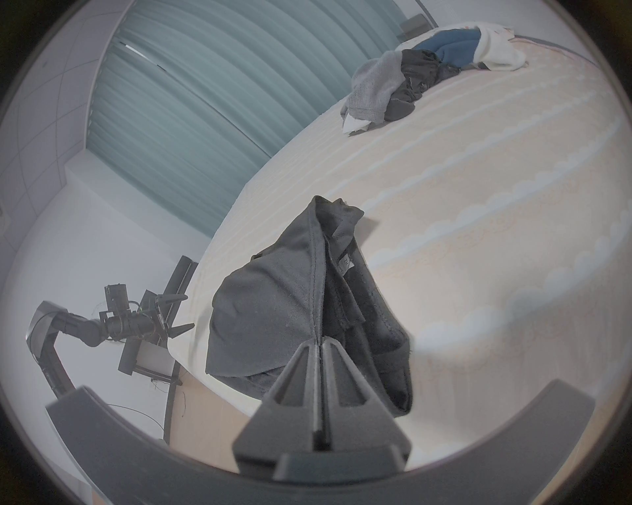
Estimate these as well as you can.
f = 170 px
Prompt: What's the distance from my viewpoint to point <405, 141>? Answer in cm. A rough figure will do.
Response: 21 cm

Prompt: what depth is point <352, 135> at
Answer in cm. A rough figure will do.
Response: 35 cm

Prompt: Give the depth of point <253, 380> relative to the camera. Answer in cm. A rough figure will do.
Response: 15 cm

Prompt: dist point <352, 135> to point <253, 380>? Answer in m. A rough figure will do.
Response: 0.49 m

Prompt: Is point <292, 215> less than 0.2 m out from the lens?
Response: nope

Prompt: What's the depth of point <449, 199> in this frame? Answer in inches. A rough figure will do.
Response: 5 in

